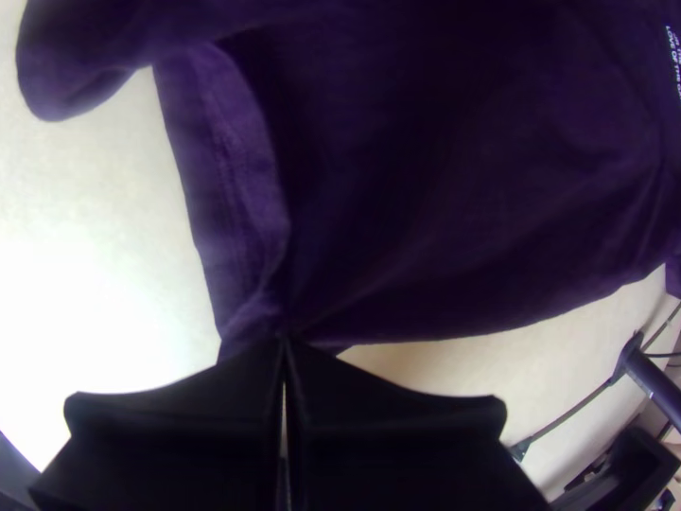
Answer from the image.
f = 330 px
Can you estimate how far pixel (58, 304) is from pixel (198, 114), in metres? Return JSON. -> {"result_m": 0.121}
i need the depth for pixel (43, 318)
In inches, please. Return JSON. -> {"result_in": 4.7}
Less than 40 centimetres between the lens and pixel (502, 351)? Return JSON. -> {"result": true}
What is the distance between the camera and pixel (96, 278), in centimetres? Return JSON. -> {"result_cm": 11.9}
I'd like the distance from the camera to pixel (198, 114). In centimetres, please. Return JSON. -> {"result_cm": 10.6}
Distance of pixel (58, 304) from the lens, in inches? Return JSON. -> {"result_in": 4.7}
